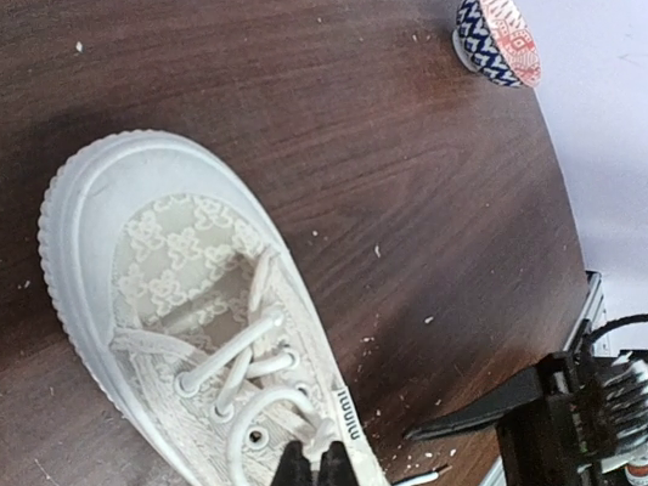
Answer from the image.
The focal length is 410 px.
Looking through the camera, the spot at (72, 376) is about 14.4 centimeters away.
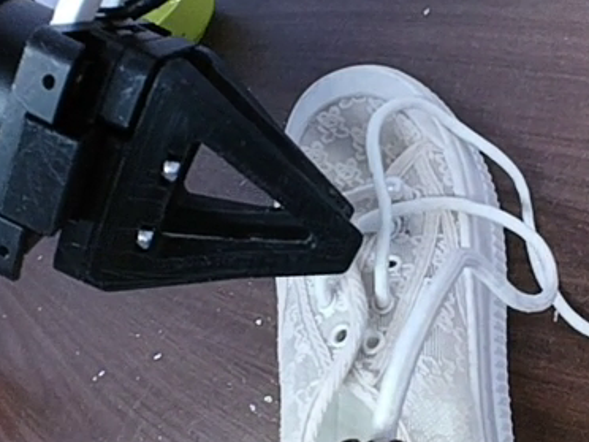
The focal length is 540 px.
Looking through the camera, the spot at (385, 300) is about 18.1 centimeters away.
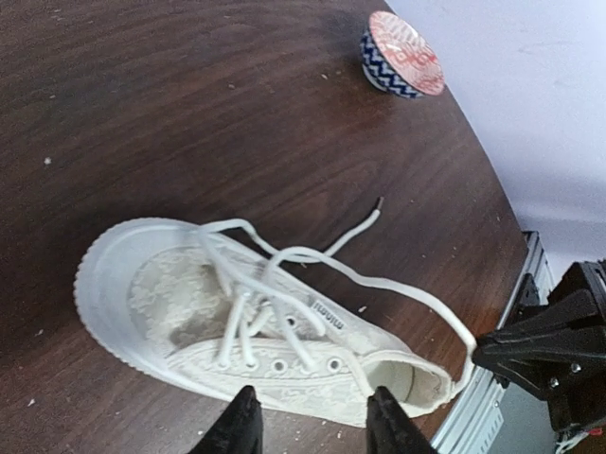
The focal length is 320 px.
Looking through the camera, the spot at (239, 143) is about 24.0 centimeters away.
